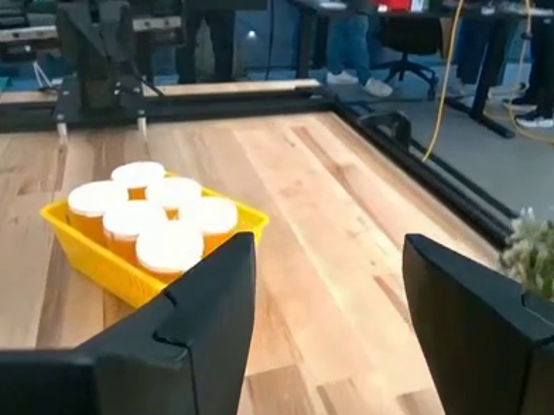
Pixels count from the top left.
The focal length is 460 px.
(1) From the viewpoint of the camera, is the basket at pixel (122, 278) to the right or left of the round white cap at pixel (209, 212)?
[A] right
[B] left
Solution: B
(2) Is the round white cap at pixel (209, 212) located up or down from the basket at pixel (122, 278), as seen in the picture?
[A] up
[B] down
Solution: A
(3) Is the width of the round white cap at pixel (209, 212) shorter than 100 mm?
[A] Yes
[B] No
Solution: A
